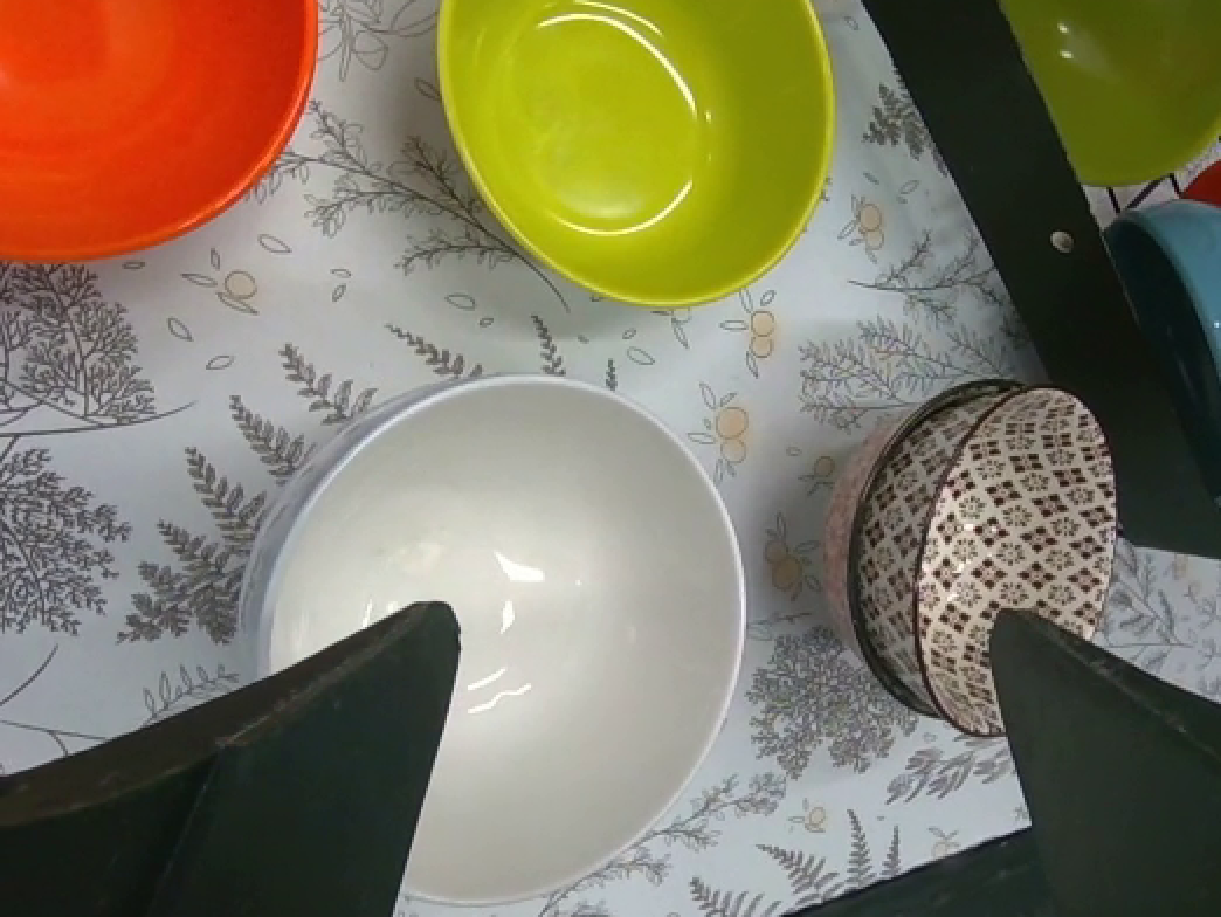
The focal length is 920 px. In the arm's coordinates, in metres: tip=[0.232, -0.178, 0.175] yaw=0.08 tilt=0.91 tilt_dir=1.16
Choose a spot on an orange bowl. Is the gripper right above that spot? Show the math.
Orange bowl: at (157, 64)
Going straight down, the gripper lands at: (500, 540)
Offset right in the image ≈ -0.075 m
Offset up in the image ≈ 0.113 m
Image right, in the arm's axes = (cos(yaw), sin(yaw)) = (cos(0.08), sin(0.08)) = (0.997, 0.080)
Image up, in the arm's axes = (-sin(yaw), cos(yaw)) = (-0.080, 0.997)
Move = offset right · image right + offset up · image up = -0.075 · (0.997, 0.080) + 0.113 · (-0.080, 0.997) = (-0.084, 0.107) m
Target = tip + move = (0.232, -0.178) + (-0.084, 0.107) = (0.148, -0.071) m
Distance to move = √((-0.084)² + 0.107²) = 0.136 m
Lined up (within 0.02 m)? 0.136 ≥ 0.02, so no
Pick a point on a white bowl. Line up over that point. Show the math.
White bowl: at (539, 506)
Going straight down, the gripper lands at: (500, 540)
Offset right in the image ≈ 0.009 m
Offset up in the image ≈ 0.009 m
Image right, in the arm's axes = (cos(yaw), sin(yaw)) = (cos(0.08), sin(0.08)) = (0.997, 0.080)
Image up, in the arm's axes = (-sin(yaw), cos(yaw)) = (-0.080, 0.997)
Move = offset right · image right + offset up · image up = 0.009 · (0.997, 0.080) + 0.009 · (-0.080, 0.997) = (0.008, 0.010) m
Target = tip + move = (0.232, -0.178) + (0.008, 0.010) = (0.240, -0.168) m
Distance to move = √(0.008² + 0.010²) = 0.013 m
Already lined up (within 0.02 m)? 0.013 < 0.02, so yes
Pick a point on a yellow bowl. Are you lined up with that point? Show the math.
Yellow bowl: at (637, 92)
Going straight down, the gripper lands at: (500, 540)
Offset right in the image ≈ 0.050 m
Offset up in the image ≈ 0.132 m
Image right, in the arm's axes = (cos(yaw), sin(yaw)) = (cos(0.08), sin(0.08)) = (0.997, 0.080)
Image up, in the arm's axes = (-sin(yaw), cos(yaw)) = (-0.080, 0.997)
Move = offset right · image right + offset up · image up = 0.050 · (0.997, 0.080) + 0.132 · (-0.080, 0.997) = (0.039, 0.136) m
Target = tip + move = (0.232, -0.178) + (0.039, 0.136) = (0.271, -0.042) m
Distance to move = √(0.039² + 0.136²) = 0.141 m
Lined up (within 0.02 m)? 0.141 ≥ 0.02, so no
